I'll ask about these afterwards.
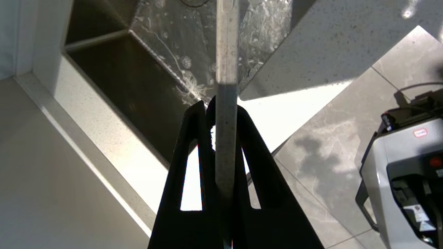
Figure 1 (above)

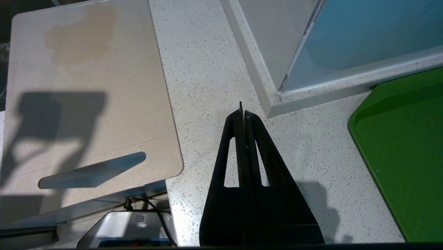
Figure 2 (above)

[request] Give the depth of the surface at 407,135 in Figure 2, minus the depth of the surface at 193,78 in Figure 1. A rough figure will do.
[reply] -0.47 m
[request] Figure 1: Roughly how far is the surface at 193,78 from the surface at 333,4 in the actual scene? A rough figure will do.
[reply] 0.47 m
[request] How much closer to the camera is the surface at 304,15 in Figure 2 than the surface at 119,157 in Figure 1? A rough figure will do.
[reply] 0.56 m
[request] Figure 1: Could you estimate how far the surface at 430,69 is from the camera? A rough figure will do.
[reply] 1.03 m
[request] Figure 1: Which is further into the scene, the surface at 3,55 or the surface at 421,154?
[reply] the surface at 421,154
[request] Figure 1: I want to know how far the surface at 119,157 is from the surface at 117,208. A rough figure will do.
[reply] 0.12 m
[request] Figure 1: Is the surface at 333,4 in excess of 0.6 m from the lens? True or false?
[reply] false
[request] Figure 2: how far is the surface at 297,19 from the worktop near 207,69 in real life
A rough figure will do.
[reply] 0.17 m
